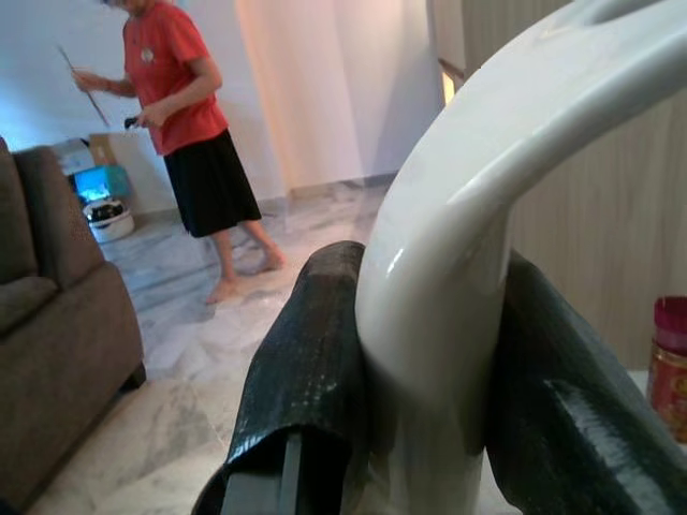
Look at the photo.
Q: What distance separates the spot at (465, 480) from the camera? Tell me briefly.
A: The camera depth at the spot at (465, 480) is 8 cm.
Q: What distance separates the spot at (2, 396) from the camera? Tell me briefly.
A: The camera depth at the spot at (2, 396) is 93 cm.
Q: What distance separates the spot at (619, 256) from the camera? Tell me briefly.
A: The camera depth at the spot at (619, 256) is 95 cm.
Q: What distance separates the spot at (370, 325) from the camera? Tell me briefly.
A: The camera depth at the spot at (370, 325) is 6 cm.
